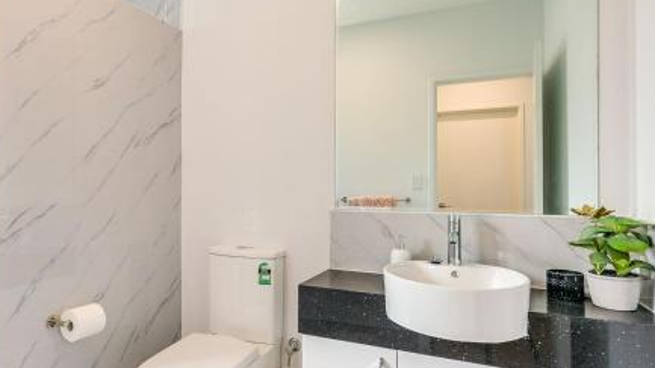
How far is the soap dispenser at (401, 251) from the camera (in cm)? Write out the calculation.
Edges: (398, 236), (398, 262)
Physical size ~ 10.5 cm
Size in pixels = 262 - 236 = 26 px
Focal length ~ 400 px
Distance from the camera = focal length * physical size / size in pixels = 400 * 10.5 / 26 = 161.5 cm
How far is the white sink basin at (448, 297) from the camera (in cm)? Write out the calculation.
Edges: (384, 296), (530, 304)
Physical size ~ 39.6 cm
Size in pixels = sqrt((530 - 384)**2 + (304 - 296)**2) = 146 px
Distance from the camera = focal length * physical size / size in pixels = 400 * 39.6 / 146 = 108.5 cm
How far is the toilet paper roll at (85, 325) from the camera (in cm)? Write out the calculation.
Edges: (59, 329), (106, 314)
Physical size ~ 18.1 cm
Size in pixels = sqrt((106 - 59)**2 + (329 - 314)**2) = 49 px
Distance from the camera = focal length * physical size / size in pixels = 400 * 18.1 / 49 = 147.8 cm
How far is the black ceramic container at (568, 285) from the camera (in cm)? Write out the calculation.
Edges: (545, 285), (584, 285)
Physical size ~ 12.7 cm
Size in pixels = 584 - 545 = 39 px
Distance from the camera = focal length * physical size / size in pixels = 400 * 12.7 / 39 = 130.3 cm
